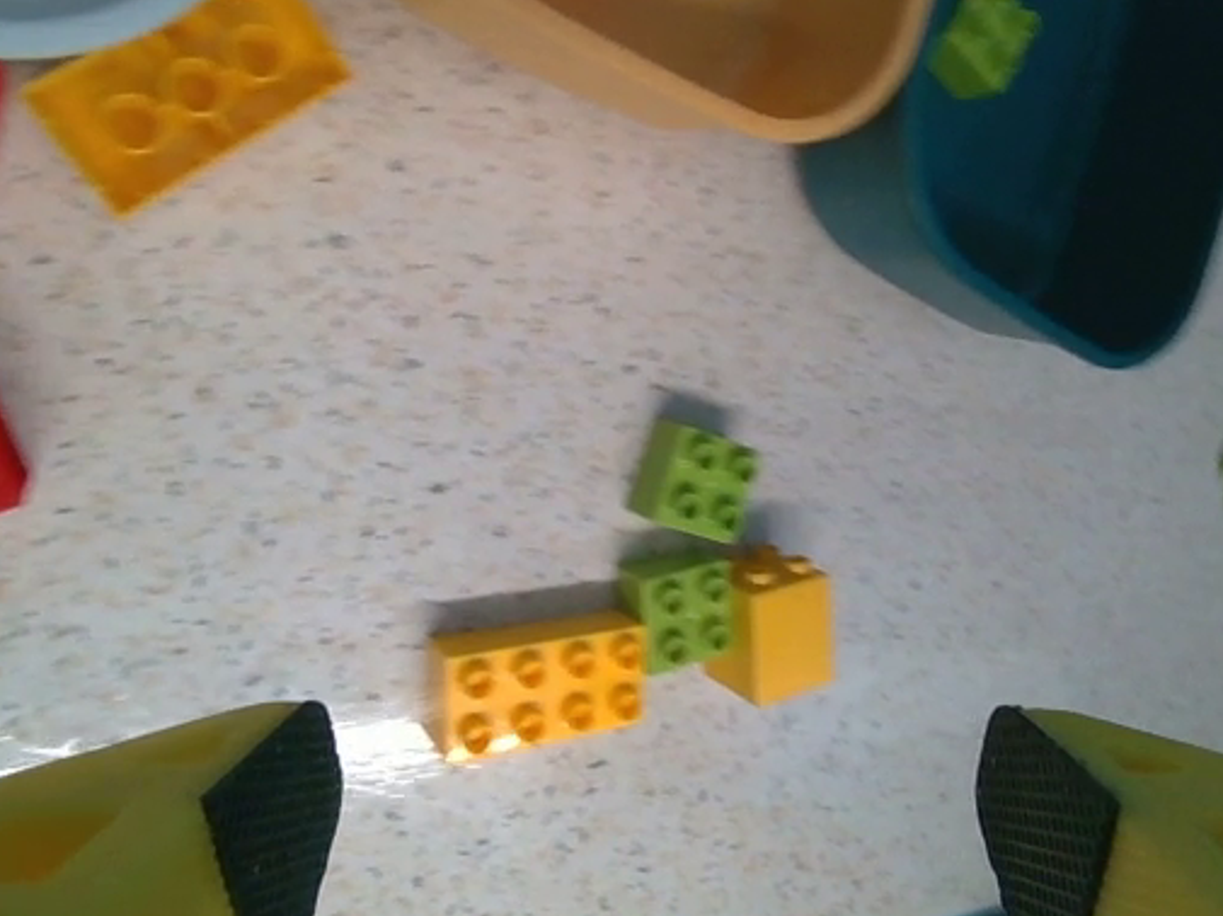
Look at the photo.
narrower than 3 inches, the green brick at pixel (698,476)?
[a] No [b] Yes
[b]
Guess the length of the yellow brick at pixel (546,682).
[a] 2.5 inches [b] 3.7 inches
[a]
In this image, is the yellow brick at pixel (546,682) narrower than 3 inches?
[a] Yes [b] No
[a]
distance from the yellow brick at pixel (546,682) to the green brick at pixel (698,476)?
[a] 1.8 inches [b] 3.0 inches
[b]
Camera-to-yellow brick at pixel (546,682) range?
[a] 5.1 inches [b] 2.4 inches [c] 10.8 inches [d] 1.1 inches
[c]
